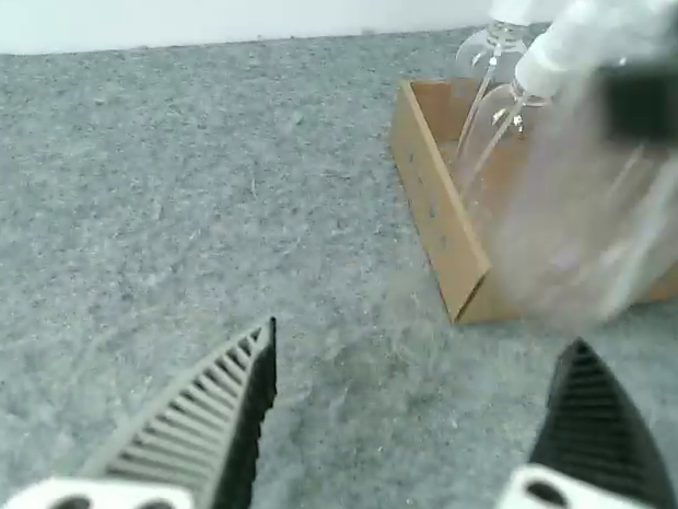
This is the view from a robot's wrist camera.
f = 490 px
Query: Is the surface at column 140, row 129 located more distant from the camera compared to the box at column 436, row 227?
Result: Yes
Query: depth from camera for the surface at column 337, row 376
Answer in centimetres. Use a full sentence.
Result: The depth of the surface at column 337, row 376 is 25.5cm.
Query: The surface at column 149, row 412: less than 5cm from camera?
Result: No
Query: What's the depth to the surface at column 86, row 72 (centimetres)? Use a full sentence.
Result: The distance from the camera to the surface at column 86, row 72 is 39.9cm.
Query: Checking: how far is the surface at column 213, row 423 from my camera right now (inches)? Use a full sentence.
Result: From the lens, the surface at column 213, row 423 is about 3.5in away.
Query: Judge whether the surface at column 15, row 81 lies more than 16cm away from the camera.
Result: Yes
